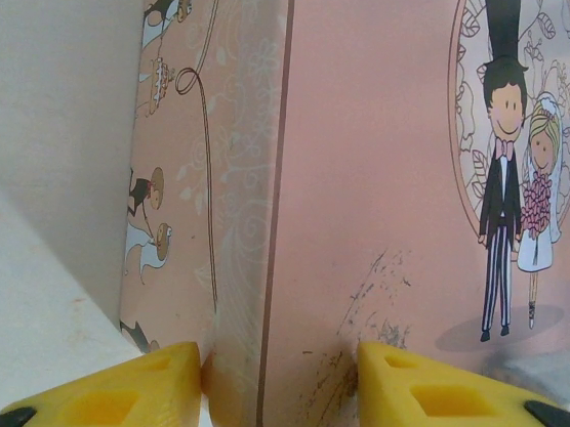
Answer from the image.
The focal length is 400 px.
Input: Where along the depth axis is the pink tin located at column 372, row 173, counting from the camera?
A) 5.3 centimetres B) 18.0 centimetres C) 33.3 centimetres D) 9.8 centimetres
Output: D) 9.8 centimetres
Input: whats closer to the camera pixel column 343, row 305 or pixel column 94, row 400
A) pixel column 94, row 400 B) pixel column 343, row 305
Output: A) pixel column 94, row 400
Input: Which is closest to the camera between pixel column 168, row 86 and pixel column 558, row 152?
A) pixel column 558, row 152 B) pixel column 168, row 86
Output: B) pixel column 168, row 86
Input: How far into the scene is pixel column 235, row 55, counting from the camera?
A) 12.6 centimetres B) 8.8 centimetres C) 18.1 centimetres D) 26.1 centimetres
Output: B) 8.8 centimetres
